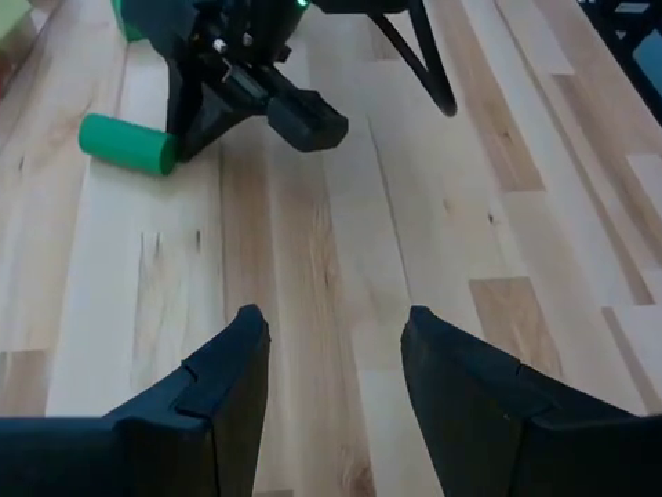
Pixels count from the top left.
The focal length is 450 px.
distance camera to pixel (647, 213): 37.4 centimetres
pixel (271, 423) range from camera: 24.6 centimetres
range to pixel (6, 243): 26.9 centimetres
estimated depth of pixel (440, 192): 35.0 centimetres
pixel (294, 115) depth from viewpoint: 25.5 centimetres
pixel (549, 156) range from camera: 38.9 centimetres
